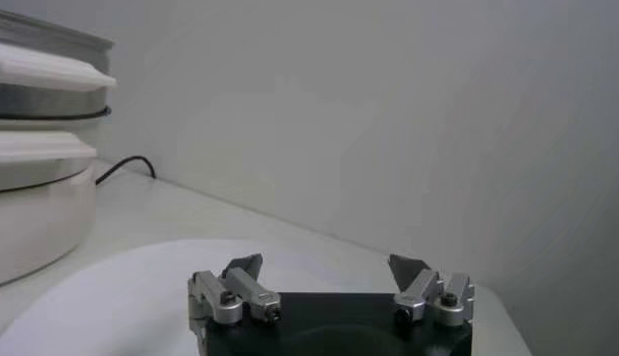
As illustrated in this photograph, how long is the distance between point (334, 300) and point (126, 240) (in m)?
0.304

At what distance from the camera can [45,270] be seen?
0.962ft

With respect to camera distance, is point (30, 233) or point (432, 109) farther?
point (432, 109)

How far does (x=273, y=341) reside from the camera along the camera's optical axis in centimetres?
12.8

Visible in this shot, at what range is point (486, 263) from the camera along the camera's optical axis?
47.7cm

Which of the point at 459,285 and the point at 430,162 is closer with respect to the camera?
the point at 459,285

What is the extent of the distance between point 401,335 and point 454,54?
407 millimetres

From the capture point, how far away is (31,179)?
0.853 ft

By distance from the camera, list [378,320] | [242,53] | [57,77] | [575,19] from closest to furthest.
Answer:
1. [378,320]
2. [57,77]
3. [575,19]
4. [242,53]

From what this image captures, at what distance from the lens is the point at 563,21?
1.312 ft

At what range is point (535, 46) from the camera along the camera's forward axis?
0.411 metres

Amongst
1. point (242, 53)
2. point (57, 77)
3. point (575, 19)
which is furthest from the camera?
point (242, 53)

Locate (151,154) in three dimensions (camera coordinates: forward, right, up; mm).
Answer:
(588, -279, 42)

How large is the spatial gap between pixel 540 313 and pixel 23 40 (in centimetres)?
65.0

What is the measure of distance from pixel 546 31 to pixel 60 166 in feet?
1.790

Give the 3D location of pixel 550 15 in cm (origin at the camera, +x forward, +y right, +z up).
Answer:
(40.2, 29.2, 19.7)

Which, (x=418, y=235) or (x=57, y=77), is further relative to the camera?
(x=418, y=235)

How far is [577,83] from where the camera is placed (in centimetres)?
40.8

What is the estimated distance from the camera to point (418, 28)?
0.441 metres

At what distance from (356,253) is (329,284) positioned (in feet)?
0.435

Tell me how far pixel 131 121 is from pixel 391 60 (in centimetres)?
45.0

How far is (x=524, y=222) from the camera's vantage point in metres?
0.454

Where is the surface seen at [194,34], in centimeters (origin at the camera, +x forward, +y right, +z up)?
(53.3, -18.3, 23.0)
